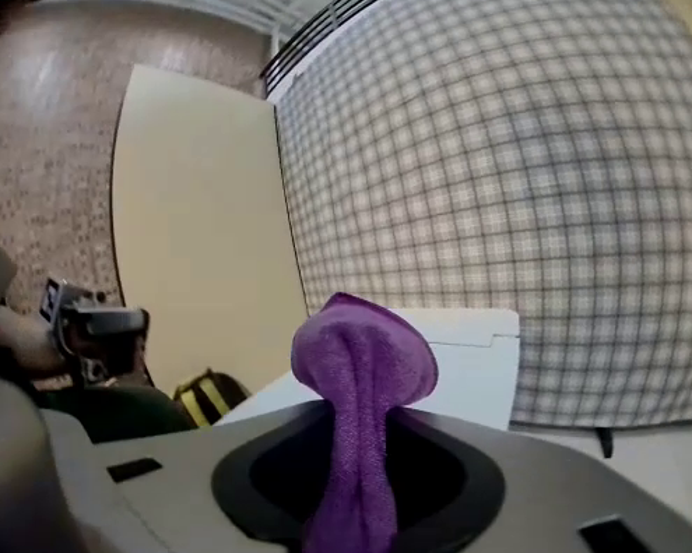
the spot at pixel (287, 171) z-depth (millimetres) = 1186
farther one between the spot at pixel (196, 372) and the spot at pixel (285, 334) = spot at pixel (285, 334)
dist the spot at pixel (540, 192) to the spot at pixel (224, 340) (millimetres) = 1282
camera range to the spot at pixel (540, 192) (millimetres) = 411
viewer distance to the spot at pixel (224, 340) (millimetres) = 891
